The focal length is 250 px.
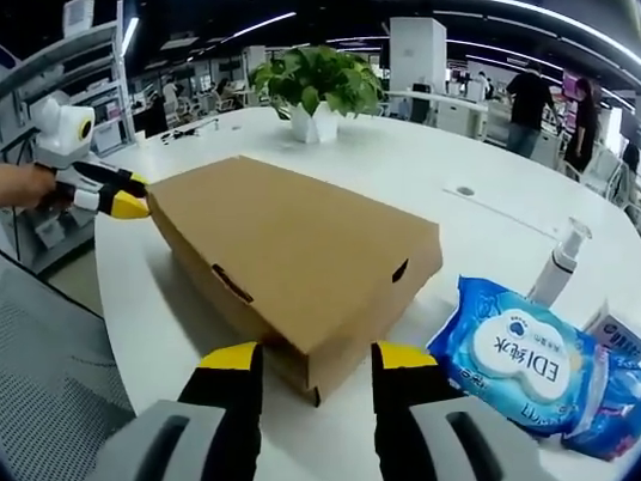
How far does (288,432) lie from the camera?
146 millimetres

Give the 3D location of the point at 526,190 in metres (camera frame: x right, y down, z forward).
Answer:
(0.510, -0.119, 0.459)

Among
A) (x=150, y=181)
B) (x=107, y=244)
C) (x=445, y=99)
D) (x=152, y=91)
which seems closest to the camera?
(x=107, y=244)

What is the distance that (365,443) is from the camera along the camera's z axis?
0.450ft

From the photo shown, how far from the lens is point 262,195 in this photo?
0.684 ft

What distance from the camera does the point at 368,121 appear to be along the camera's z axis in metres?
0.984

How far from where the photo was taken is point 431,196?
0.423 metres

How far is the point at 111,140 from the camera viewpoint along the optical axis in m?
1.458

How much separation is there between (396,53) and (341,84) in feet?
17.205

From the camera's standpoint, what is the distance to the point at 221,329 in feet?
0.729

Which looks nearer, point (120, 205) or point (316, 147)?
point (120, 205)

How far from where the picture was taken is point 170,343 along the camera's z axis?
20.3 centimetres

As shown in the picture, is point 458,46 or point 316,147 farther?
point 458,46

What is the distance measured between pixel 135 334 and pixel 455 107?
325.3 cm

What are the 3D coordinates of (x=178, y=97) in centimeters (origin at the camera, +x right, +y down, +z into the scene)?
(-343.9, -346.6, 469.4)

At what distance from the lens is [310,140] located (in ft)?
2.291

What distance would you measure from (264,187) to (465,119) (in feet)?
10.045

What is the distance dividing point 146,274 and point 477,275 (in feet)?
1.406

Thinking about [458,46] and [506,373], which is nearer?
[506,373]

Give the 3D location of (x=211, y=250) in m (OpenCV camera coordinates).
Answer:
(-0.070, 0.007, 0.151)

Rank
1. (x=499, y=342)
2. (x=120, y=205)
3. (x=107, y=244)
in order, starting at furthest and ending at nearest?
(x=107, y=244), (x=120, y=205), (x=499, y=342)

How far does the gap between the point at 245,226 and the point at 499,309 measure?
22.7 cm

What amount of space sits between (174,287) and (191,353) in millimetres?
100
